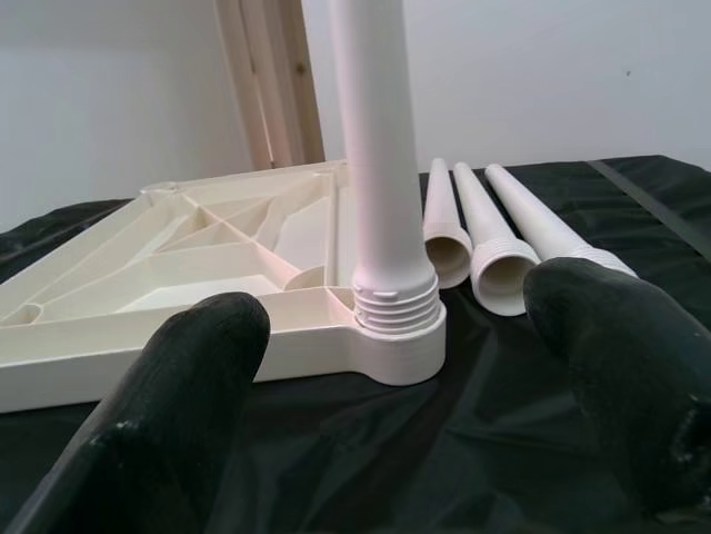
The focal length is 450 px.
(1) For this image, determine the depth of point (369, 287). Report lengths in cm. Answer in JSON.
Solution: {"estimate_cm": 21.9}
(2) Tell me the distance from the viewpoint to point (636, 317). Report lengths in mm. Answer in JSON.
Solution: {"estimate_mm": 68}
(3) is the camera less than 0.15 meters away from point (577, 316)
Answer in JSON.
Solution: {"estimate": true}
